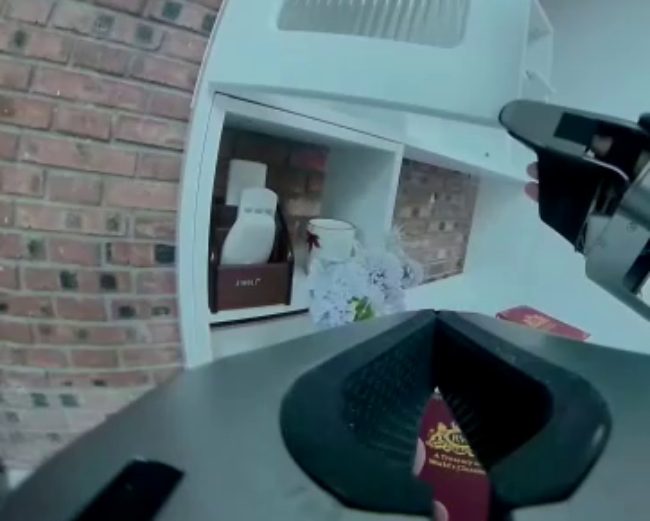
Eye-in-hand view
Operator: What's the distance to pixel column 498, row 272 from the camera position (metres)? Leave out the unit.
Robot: 0.925
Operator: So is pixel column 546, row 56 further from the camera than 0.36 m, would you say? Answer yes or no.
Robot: Yes
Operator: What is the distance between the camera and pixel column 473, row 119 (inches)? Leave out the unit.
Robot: 6.5
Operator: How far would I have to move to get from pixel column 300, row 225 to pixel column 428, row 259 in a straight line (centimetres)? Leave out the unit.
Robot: 54.6
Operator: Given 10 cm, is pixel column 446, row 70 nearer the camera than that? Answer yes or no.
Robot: No
